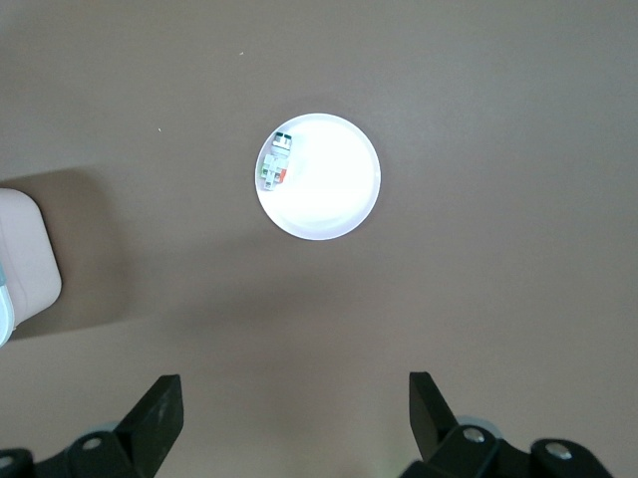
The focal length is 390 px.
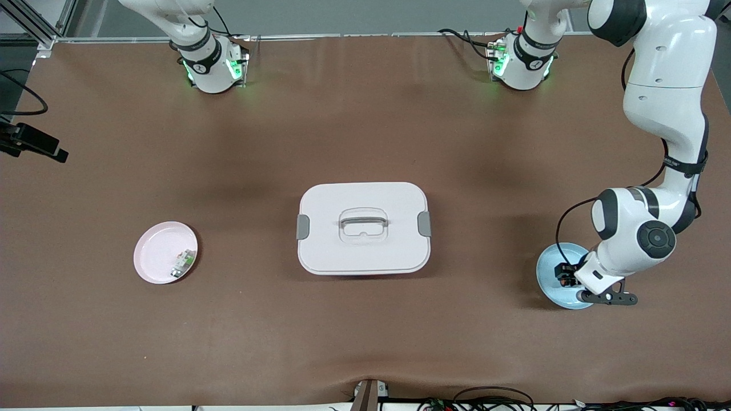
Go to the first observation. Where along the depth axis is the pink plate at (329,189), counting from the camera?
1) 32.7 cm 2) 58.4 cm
2) 58.4 cm
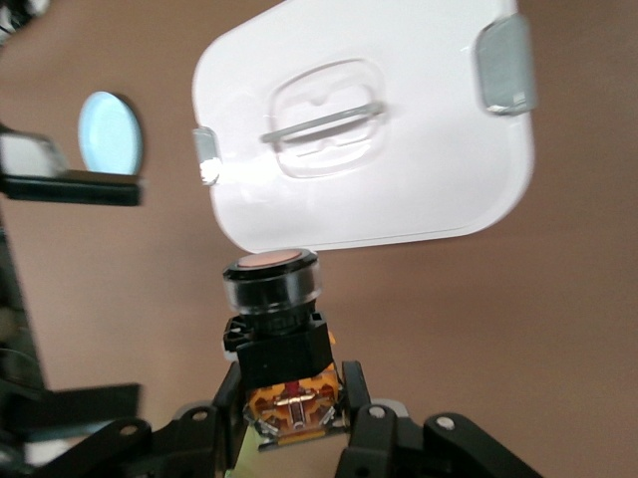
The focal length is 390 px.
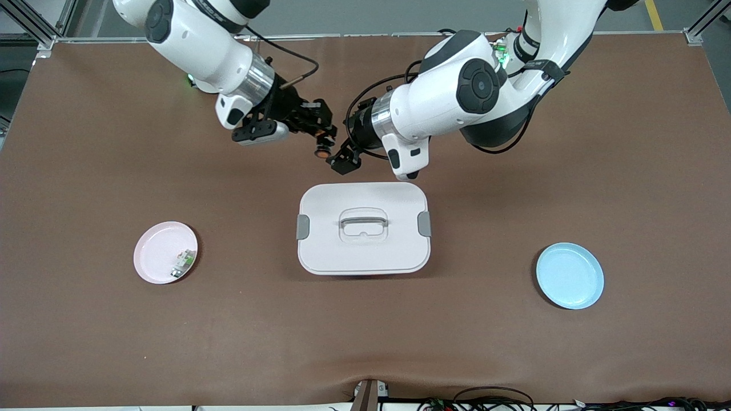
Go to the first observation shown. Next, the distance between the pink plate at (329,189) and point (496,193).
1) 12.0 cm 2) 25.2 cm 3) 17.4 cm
2) 25.2 cm
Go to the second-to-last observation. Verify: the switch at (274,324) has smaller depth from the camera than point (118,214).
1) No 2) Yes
2) Yes
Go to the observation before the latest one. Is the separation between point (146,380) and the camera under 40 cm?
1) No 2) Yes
1) No
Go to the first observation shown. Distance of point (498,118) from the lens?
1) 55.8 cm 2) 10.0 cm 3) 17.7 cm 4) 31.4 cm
1) 55.8 cm
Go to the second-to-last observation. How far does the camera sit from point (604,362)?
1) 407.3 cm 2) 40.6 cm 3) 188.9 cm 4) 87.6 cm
2) 40.6 cm
